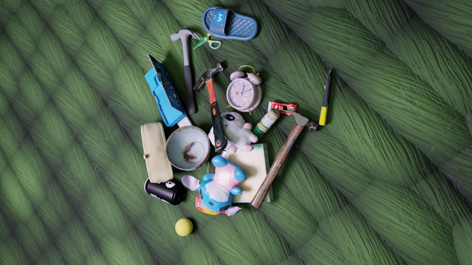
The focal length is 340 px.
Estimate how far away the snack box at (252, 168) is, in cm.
114.1
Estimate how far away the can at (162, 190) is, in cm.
128.9
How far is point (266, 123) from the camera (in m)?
1.072
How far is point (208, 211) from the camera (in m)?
1.185
